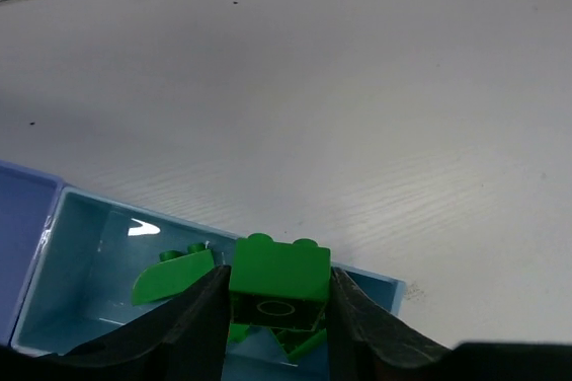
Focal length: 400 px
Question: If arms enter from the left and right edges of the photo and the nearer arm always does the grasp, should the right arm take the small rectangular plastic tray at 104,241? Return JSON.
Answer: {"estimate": "no"}

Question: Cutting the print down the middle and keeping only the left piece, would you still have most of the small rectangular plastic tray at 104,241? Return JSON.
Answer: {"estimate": "yes"}

